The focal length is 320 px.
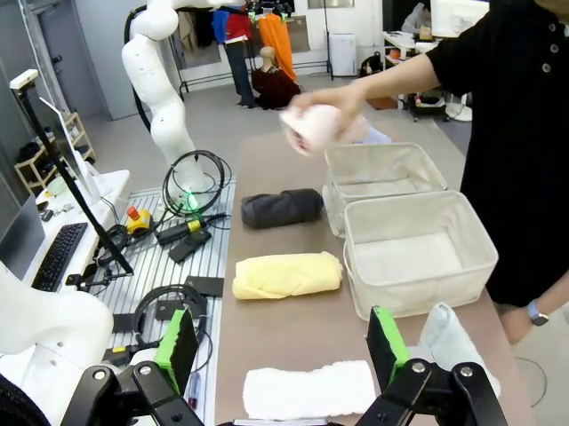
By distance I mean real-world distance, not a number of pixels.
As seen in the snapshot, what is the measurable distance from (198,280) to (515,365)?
0.84m

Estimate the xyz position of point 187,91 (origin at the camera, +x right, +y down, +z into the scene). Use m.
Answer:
(-1.472, -1.938, 4.430)

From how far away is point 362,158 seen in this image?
0.88m

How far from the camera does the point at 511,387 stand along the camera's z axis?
17.55 inches

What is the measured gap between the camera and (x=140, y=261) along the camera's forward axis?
3.312ft

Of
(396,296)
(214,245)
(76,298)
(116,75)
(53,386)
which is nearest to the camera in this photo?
(53,386)

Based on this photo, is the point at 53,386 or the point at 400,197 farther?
the point at 400,197

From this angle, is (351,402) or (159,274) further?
(159,274)

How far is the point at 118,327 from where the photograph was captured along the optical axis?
2.654 ft

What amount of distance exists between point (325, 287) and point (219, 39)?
3.47m

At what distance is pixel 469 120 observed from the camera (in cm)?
294.0

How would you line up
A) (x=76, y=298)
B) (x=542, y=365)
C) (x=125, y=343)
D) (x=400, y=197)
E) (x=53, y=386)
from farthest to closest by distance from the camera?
(x=542, y=365) → (x=125, y=343) → (x=400, y=197) → (x=76, y=298) → (x=53, y=386)

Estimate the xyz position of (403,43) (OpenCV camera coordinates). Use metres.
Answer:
(1.162, -1.739, 2.686)

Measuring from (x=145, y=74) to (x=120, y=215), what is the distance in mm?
612

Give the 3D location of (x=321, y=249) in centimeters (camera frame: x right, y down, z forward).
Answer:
(8.8, 7.1, 77.1)

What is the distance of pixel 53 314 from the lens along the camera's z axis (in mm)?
370

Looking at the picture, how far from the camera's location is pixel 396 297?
552 millimetres

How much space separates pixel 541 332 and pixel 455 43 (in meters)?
1.62

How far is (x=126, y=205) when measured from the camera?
1.23 metres

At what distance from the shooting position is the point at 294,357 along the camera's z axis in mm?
581

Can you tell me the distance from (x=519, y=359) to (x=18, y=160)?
13.404 feet

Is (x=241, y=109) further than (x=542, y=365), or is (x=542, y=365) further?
(x=241, y=109)

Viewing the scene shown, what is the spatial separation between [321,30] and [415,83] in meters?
3.92
